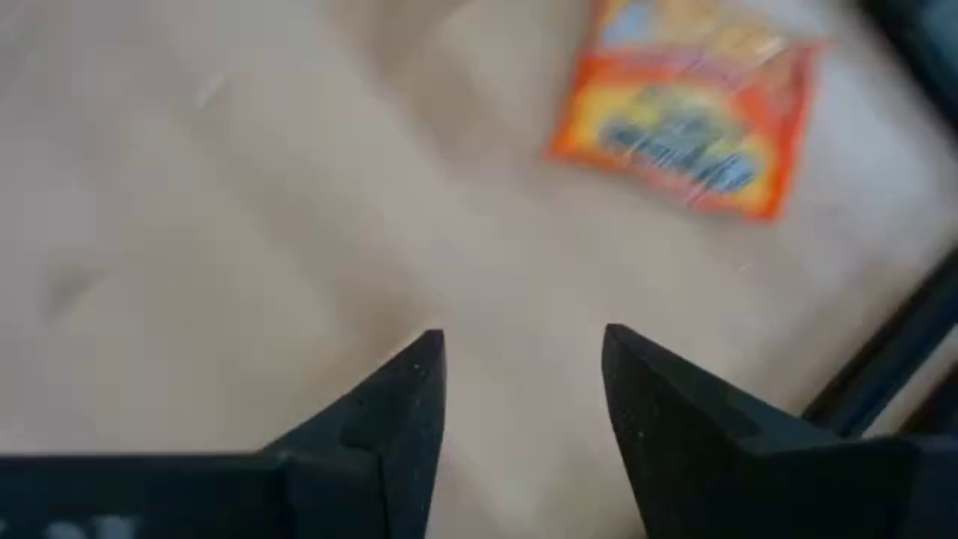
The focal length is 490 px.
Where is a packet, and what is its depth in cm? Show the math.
Location: (690, 99)
Endpoints: (579, 66), (803, 133)
Size in pixels = √((803 − 579)² + (133 − 66)²) = 234 px
Physical size ≈ 12.9 cm
Depth = focal length × physical size ÷ size in pixels = 490 × 12.9 ÷ 234 = 27.0 cm
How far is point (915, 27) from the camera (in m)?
0.31
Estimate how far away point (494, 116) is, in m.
0.27
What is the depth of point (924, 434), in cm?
27.6
